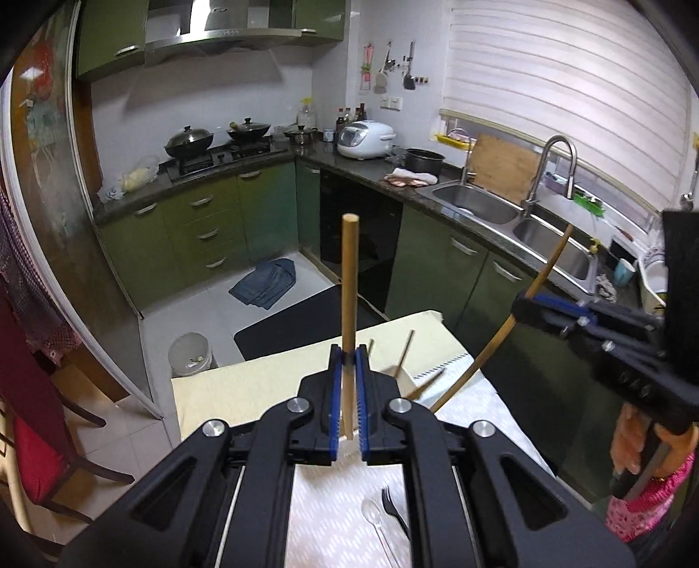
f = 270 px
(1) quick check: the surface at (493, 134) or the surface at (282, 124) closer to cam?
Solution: The surface at (493, 134).
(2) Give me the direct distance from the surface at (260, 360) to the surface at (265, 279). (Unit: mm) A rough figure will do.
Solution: Best guess: 1326 millimeters.
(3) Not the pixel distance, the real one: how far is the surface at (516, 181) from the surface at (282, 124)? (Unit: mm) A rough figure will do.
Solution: It comes to 1736 millimeters.
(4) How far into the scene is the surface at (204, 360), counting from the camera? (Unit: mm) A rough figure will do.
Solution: It's roughly 1077 millimeters from the lens.
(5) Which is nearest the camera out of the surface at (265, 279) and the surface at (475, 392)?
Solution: Looks like the surface at (475, 392).
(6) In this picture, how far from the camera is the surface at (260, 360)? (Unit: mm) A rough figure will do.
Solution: It's about 516 millimeters away.
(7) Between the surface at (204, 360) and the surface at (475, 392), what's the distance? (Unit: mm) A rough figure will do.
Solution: About 1102 millimeters, straight-line.
